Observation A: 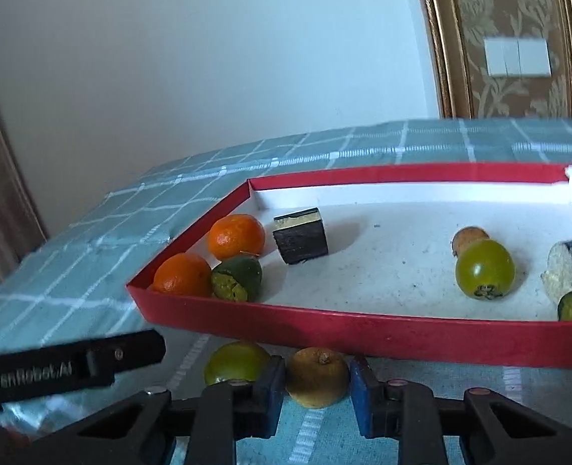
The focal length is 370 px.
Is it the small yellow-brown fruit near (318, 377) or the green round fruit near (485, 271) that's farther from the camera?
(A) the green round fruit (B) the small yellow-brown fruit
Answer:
A
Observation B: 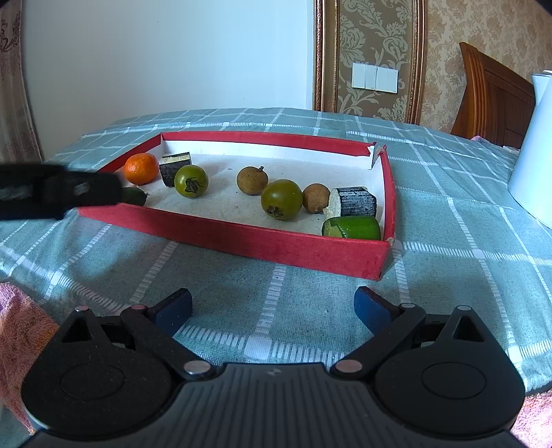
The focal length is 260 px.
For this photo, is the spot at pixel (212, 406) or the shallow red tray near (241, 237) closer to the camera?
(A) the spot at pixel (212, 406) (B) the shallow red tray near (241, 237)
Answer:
A
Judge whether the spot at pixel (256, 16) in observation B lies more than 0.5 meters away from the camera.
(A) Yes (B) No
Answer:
A
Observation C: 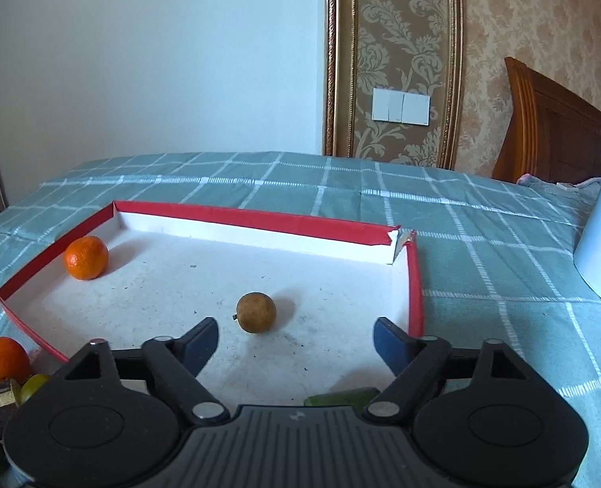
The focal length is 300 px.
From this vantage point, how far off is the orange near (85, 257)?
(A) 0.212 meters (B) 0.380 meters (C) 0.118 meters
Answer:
A
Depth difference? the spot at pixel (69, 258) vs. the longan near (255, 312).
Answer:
0.028 meters
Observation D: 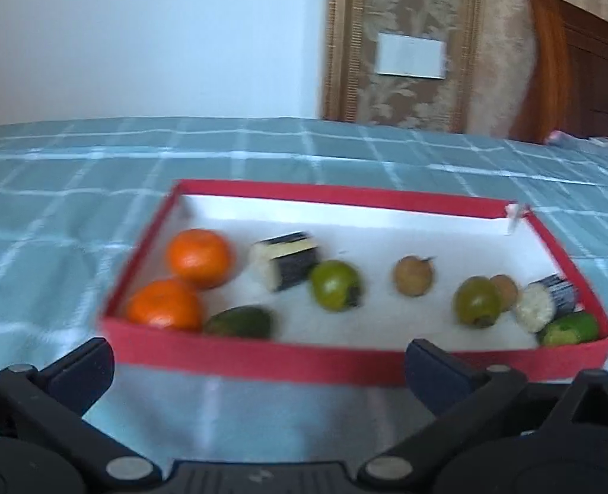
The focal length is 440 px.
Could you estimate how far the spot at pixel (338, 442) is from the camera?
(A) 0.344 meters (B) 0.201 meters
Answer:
B
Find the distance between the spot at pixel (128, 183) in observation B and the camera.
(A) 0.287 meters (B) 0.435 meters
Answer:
A
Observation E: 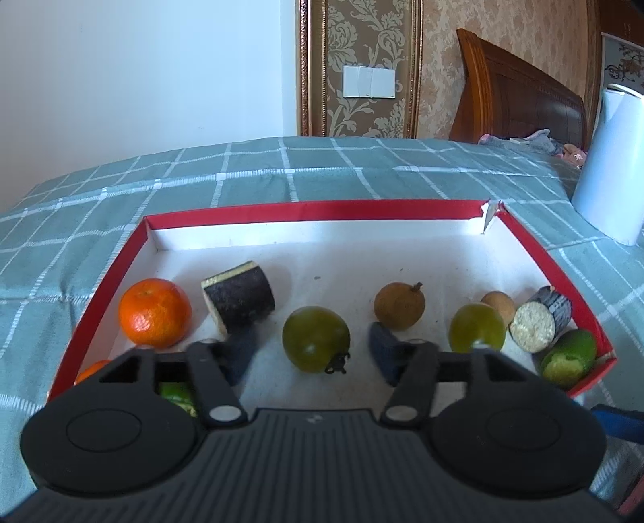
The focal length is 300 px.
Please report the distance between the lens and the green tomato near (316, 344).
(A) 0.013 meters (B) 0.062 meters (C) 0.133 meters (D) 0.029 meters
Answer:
C
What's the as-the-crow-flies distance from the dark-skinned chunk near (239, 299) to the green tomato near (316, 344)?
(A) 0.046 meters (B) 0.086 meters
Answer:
A
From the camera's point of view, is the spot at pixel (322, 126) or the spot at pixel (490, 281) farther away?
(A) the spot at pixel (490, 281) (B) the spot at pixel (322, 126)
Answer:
B
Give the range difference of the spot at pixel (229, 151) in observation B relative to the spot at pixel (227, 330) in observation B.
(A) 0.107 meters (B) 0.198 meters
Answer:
B
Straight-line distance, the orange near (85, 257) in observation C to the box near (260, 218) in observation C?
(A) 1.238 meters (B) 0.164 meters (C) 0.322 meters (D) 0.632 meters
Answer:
B
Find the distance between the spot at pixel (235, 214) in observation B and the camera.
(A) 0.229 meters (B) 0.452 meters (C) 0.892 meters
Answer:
A
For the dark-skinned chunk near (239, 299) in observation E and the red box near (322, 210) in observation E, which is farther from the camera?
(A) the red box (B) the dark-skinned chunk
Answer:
A
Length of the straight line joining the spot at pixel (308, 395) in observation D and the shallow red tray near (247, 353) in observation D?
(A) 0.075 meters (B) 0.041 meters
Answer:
B
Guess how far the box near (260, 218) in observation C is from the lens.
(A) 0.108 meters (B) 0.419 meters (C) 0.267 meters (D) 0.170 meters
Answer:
C
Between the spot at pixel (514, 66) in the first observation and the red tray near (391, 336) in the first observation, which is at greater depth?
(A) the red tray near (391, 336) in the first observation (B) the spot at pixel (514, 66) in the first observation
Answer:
B
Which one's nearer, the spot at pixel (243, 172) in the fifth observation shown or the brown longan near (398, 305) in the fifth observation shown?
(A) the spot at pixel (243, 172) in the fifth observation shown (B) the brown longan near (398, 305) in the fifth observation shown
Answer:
B
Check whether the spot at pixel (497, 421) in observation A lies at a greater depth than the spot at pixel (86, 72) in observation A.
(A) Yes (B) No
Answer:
B
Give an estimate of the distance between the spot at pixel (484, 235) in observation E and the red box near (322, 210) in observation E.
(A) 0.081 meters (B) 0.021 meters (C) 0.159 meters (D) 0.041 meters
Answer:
C
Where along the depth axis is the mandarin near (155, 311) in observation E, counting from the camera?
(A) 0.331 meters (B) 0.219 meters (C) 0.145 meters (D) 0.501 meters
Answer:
C
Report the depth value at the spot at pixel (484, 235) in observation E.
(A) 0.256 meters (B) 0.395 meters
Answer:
A
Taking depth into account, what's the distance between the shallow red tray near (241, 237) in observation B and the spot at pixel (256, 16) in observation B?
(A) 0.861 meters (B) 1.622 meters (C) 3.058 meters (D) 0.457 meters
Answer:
A
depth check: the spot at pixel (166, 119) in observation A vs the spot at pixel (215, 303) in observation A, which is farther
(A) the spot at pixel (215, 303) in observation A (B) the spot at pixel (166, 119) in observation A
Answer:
B
